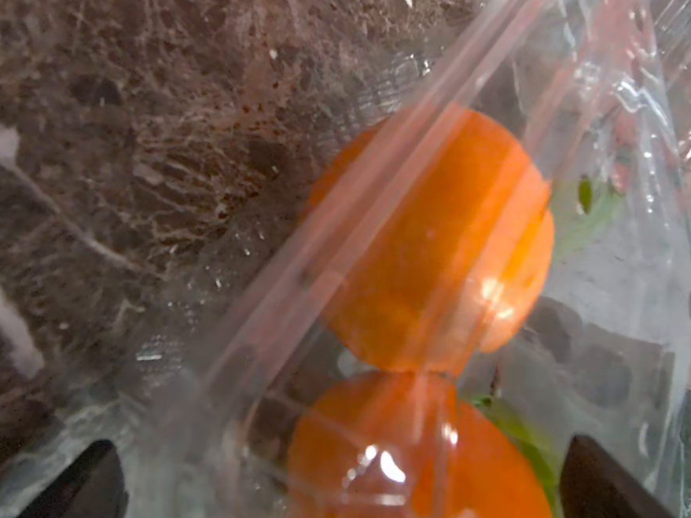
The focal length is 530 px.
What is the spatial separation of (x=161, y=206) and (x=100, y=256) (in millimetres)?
17

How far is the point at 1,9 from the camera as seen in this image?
0.091 metres

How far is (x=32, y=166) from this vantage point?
0.325ft

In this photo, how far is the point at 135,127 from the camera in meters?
0.113

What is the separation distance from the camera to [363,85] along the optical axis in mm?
167

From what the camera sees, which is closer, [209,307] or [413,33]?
[209,307]

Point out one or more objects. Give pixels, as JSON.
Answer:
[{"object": "clear container", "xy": [610, 279]}]

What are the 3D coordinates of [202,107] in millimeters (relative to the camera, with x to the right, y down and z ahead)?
(-35, -35, 125)

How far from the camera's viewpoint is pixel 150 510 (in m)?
0.126

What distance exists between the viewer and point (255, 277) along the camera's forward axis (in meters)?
0.141

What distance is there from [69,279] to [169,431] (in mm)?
41

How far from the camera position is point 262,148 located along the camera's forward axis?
139mm

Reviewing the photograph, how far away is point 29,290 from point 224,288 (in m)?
0.044

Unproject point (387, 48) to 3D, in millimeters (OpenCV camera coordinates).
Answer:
(14, -69, 176)

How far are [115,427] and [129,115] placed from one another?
0.062 meters

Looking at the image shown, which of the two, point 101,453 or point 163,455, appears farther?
point 163,455

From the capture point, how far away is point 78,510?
85 millimetres
